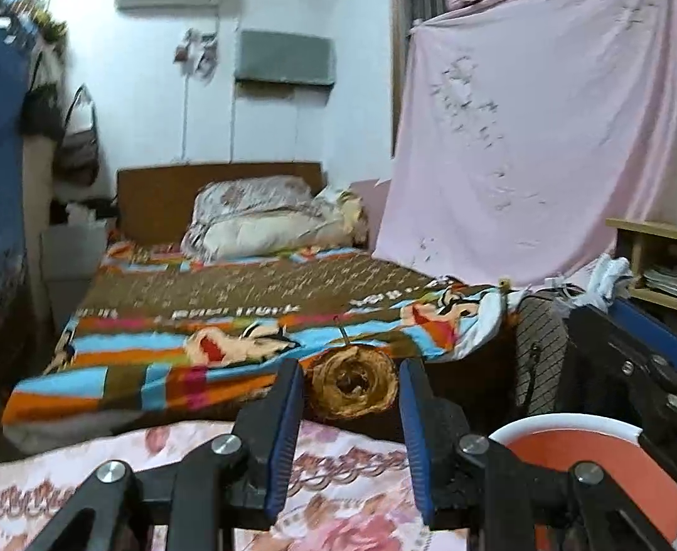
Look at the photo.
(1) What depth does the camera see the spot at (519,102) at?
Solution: 1205mm, roughly.
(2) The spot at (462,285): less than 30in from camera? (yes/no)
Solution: no
